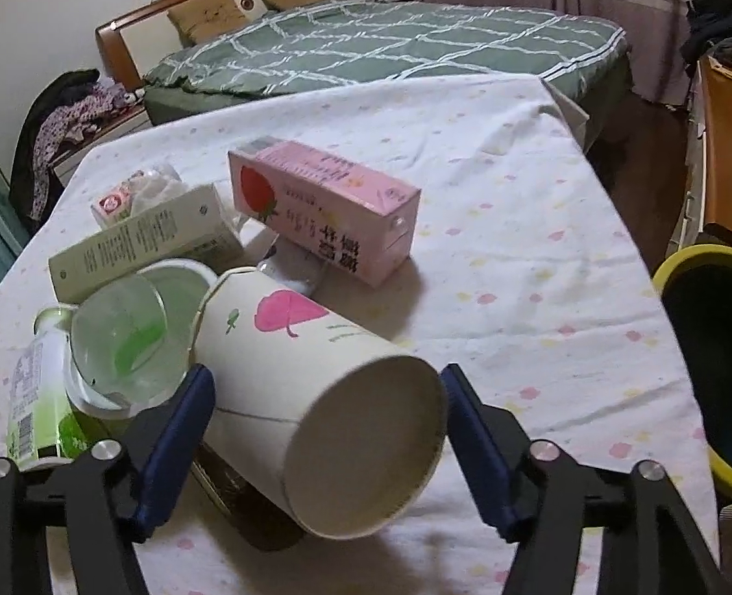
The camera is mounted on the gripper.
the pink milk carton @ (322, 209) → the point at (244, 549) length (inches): 7.0
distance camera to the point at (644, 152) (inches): 66.3
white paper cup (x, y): (315, 398)
